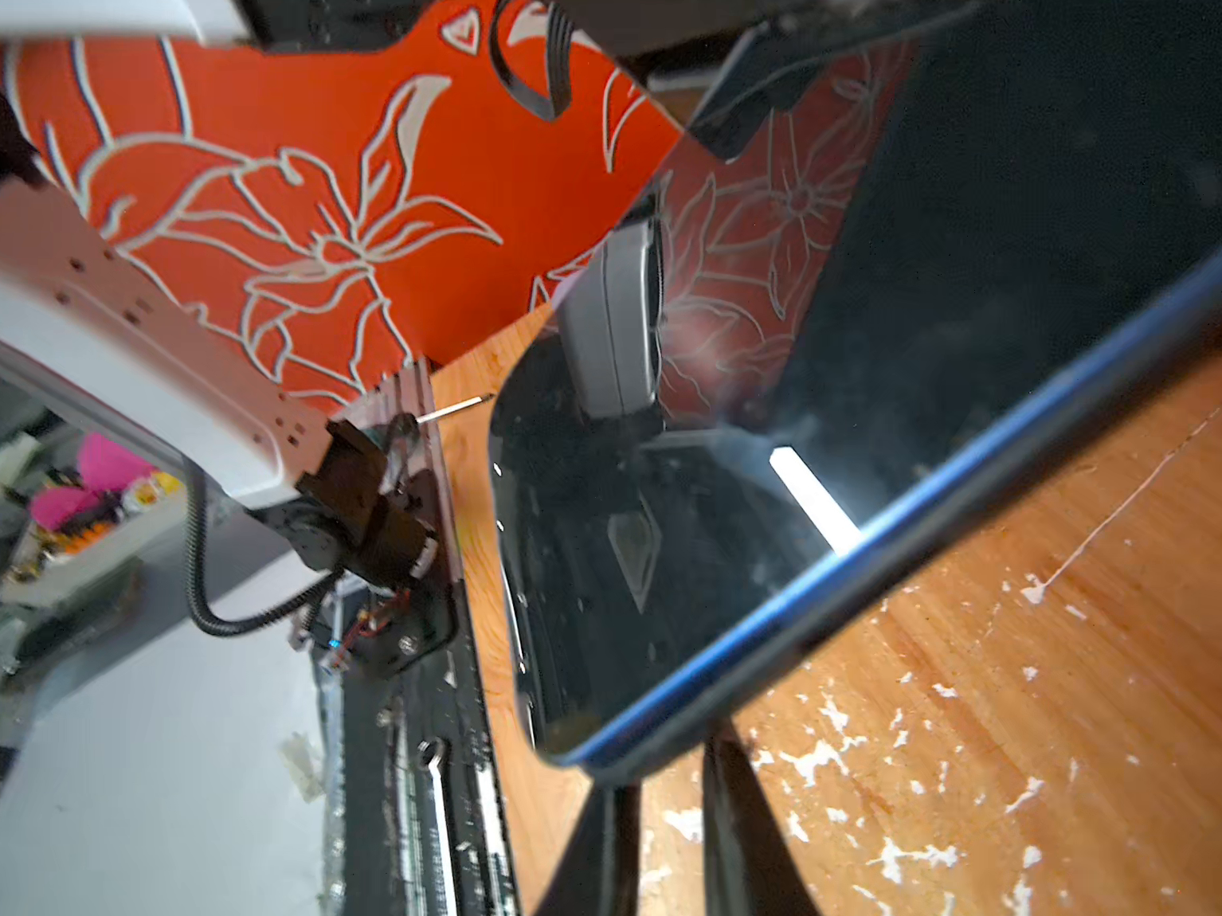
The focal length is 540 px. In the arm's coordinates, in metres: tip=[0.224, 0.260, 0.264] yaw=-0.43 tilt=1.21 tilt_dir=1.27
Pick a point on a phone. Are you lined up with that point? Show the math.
Phone: pixel (1038, 194)
Spot straight below the gripper: (832, 869)
Gap right in the image ≈ 0.058 m
Gap up in the image ≈ 0.022 m
Image right, in the arm's axes = (cos(yaw), sin(yaw)) = (cos(-0.43), sin(-0.43)) = (0.909, -0.417)
Image up, in the arm's axes = (-sin(yaw), cos(yaw)) = (0.417, 0.909)
Move = gap right · image right + gap up · image up = 0.058 · (0.909, -0.417) + 0.022 · (0.417, 0.909) = (0.062, -0.004) m
Target = tip + move = (0.224, 0.260) + (0.062, -0.004) = (0.286, 0.256) m
Length of the move = √(0.062² + (-0.004)²) = 0.062 m
Lined up (within 0.02 m)? 0.062 ≥ 0.02, so no
